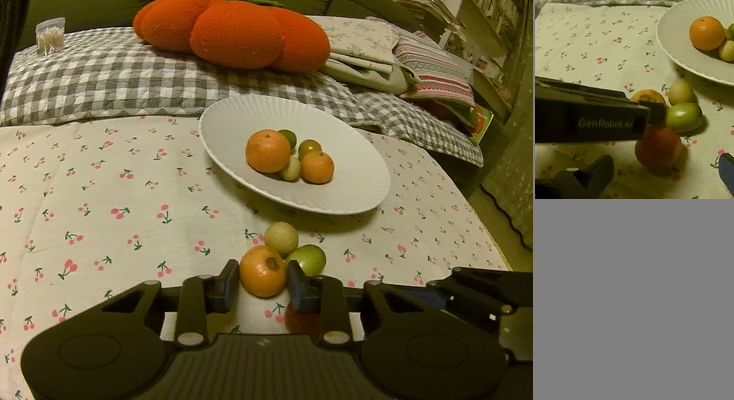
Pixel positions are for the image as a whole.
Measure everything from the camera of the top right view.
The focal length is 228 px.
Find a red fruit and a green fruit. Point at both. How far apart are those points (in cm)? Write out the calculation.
Red fruit: pixel (659, 151), depth ≈ 16.6 cm
Green fruit: pixel (684, 118), depth ≈ 19.3 cm
Gap in the image plane ≈ 3.1 cm
Depth gap = 19.3 − 16.6 = 2.7 cm
Total distance = √(gap in the image plane² + depth gap²) = √(3.1² + 2.7²) = 4.1 cm
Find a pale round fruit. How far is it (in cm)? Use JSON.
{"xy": [682, 92], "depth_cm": 21.1}
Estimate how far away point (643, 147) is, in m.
0.169
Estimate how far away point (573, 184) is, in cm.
7.9
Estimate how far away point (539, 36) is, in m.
0.369
